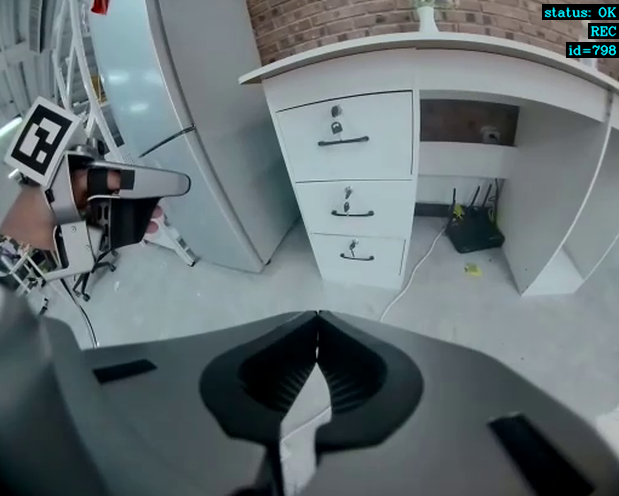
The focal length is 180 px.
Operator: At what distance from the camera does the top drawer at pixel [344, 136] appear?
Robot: 0.346 m.
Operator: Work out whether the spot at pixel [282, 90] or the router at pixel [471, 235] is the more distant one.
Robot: The router at pixel [471, 235].
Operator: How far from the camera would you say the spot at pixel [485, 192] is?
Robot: 0.645 m.
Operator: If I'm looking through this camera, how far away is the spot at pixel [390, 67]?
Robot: 0.216 m.
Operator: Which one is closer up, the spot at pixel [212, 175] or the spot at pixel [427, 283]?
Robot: The spot at pixel [212, 175].
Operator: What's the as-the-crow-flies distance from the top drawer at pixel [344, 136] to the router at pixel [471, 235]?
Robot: 0.787 m.
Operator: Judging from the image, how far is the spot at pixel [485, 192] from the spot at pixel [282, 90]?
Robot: 0.979 m.
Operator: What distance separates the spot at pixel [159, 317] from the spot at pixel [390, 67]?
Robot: 1.350 m.
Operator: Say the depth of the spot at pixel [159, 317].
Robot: 0.841 m.
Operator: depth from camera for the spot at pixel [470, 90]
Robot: 0.189 m.
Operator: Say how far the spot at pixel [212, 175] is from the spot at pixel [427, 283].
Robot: 0.883 m.
